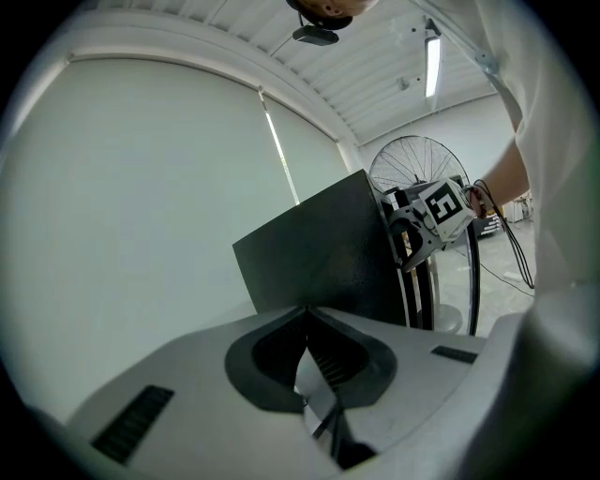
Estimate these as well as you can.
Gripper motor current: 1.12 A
Query: Distance of the spot at (x=355, y=161) from the lens?
Result: 237.1 centimeters.
Query: Of the spot at (x=421, y=160) and the spot at (x=356, y=164), which lies nearer to the camera?
Result: The spot at (x=421, y=160).
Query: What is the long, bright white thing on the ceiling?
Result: A ceiling light
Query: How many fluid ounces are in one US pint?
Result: 16 fluid ounces
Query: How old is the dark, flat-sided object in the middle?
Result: I can't tell its age from the photo.
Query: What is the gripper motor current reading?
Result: 1.12 A
Query: Which is closer: the spot at (x=337, y=208), the spot at (x=366, y=165)?
Result: The spot at (x=337, y=208).
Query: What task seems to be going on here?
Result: Handling a dark, boxy object with grippers
